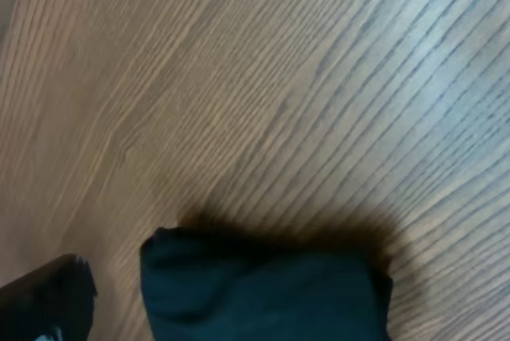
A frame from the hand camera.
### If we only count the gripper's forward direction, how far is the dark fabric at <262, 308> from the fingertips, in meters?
The dark fabric at <262, 308> lies ahead of the gripper tips, along the gripper axis, by 0.167 meters.

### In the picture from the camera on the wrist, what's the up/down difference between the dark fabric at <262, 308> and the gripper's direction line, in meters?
In the eye-in-hand camera, the up/down gap between the gripper's aim and the dark fabric at <262, 308> is 0.190 meters down.

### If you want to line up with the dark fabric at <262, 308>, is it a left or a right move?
The side of the gripper that the dark fabric at <262, 308> is on is the left.

